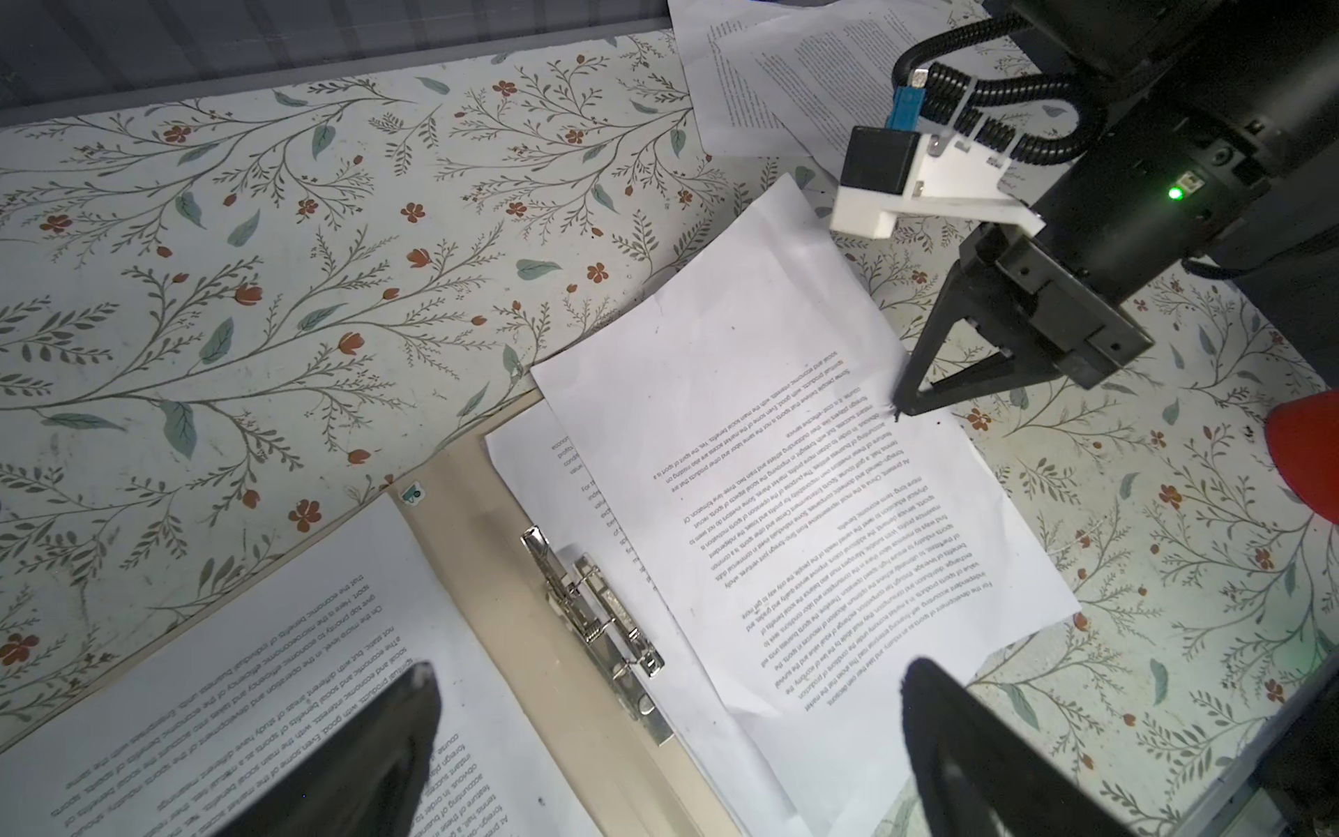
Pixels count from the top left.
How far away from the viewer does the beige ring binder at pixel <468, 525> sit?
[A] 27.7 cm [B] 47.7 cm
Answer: A
